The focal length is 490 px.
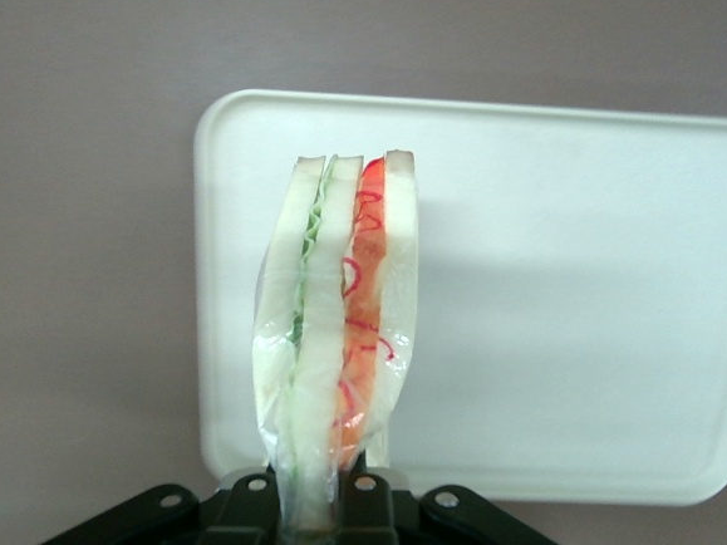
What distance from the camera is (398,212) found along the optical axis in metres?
0.144

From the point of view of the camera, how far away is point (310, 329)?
0.409 ft

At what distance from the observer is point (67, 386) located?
0.337 m

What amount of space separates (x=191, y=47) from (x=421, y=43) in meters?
0.136

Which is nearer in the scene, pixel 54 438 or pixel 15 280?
pixel 15 280

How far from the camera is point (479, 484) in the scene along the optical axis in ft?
1.158

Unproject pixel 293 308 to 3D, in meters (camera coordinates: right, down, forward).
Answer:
(-0.018, 0.009, 0.128)

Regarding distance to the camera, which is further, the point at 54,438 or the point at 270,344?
the point at 54,438

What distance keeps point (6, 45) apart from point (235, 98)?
13.6 centimetres

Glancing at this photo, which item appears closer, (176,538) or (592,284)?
(176,538)

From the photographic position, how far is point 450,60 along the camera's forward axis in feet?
0.965

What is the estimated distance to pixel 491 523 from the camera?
100mm

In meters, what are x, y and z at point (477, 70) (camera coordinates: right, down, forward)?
(0.068, -0.121, 0.295)

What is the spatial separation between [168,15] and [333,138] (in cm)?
11.8

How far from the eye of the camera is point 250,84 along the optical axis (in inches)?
11.65

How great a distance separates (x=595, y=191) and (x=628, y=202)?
0.075 feet

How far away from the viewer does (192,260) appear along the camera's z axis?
319 millimetres

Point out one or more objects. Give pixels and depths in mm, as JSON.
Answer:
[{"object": "sandwich", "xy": [335, 347], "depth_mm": 123}]
